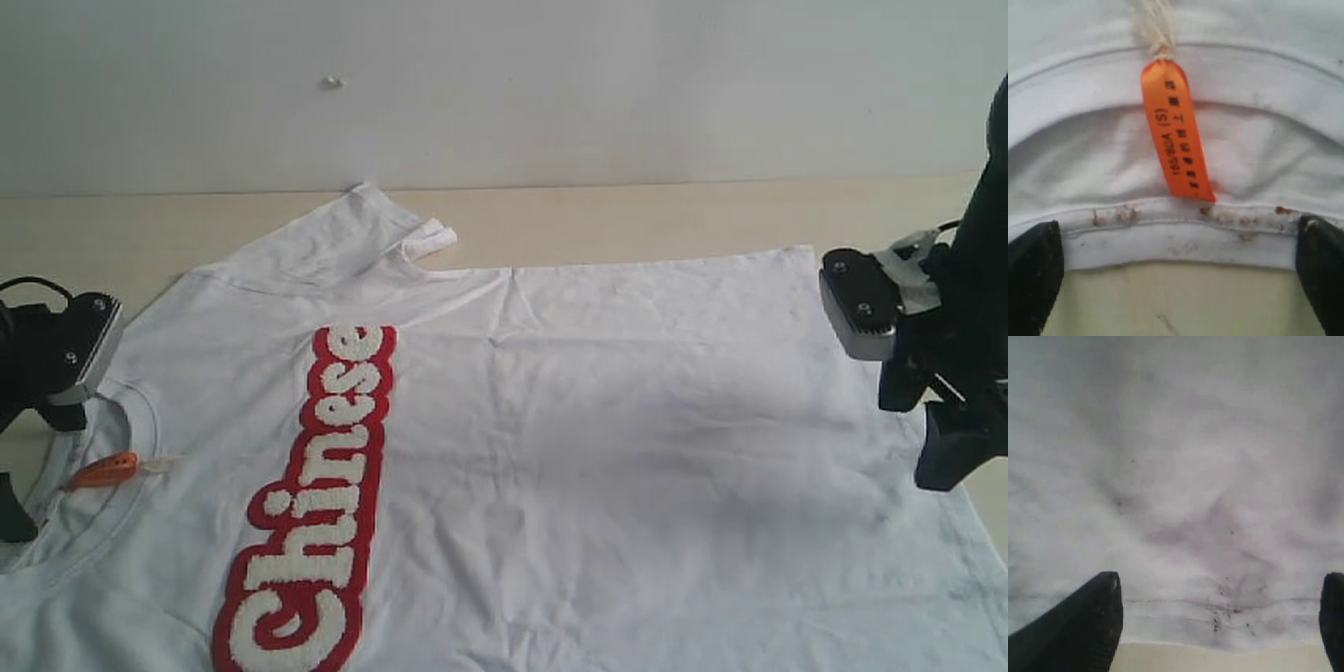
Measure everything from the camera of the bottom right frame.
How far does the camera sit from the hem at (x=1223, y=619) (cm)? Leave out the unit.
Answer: 15.8
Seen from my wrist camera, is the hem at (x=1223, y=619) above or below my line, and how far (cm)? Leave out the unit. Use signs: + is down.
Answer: 3.2
